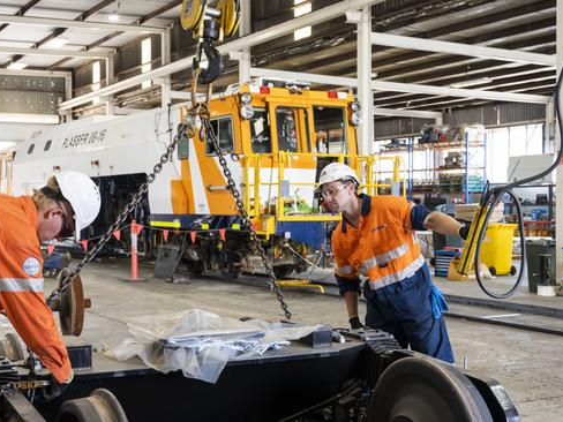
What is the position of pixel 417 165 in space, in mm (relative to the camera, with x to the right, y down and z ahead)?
(5702, -1920, 32581)

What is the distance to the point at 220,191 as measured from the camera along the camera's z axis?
11.9 m

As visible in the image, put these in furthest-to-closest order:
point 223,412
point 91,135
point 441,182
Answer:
point 441,182 → point 91,135 → point 223,412

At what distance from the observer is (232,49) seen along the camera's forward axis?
1621 centimetres

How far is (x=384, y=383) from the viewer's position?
324cm

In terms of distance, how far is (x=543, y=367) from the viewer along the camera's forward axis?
6.73 m

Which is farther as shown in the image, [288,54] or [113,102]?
[113,102]

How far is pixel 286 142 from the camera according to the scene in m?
11.7

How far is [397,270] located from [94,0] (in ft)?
55.3

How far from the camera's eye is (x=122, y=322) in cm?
875

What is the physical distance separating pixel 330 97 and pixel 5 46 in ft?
45.8

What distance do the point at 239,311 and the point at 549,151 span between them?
16.8 m

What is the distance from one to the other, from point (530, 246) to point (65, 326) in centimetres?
876

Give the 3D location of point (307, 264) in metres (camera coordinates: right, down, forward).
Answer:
(0.41, 0.85, 12.23)

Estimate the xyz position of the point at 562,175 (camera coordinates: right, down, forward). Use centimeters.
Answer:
(391, -49, 1084)

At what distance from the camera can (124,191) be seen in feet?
50.2

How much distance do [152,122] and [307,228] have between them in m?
4.22

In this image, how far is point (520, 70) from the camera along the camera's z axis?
21941 millimetres

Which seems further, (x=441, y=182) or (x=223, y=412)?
(x=441, y=182)

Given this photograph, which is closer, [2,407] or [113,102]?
[2,407]

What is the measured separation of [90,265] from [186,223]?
4.51m

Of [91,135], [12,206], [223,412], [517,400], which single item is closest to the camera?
[12,206]

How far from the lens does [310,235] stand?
11.2m
